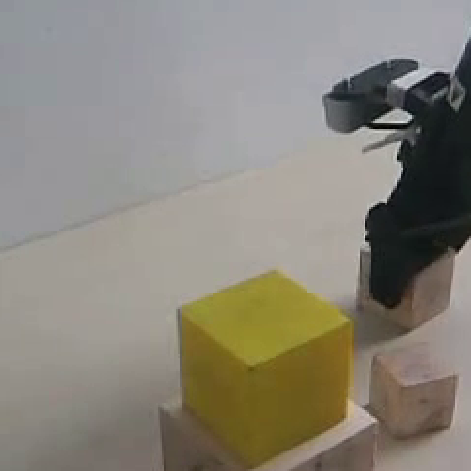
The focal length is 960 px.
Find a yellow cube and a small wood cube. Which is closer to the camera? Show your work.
Yellow cube: pixel (264, 346), depth ≈ 42.8 cm
Small wood cube: pixel (413, 385), depth ≈ 56.8 cm
Compare the depths: 42.8 < 56.8
Closer to the camera: yellow cube
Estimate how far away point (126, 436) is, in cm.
58.8
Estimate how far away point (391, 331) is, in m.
0.681
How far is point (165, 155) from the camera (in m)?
0.833
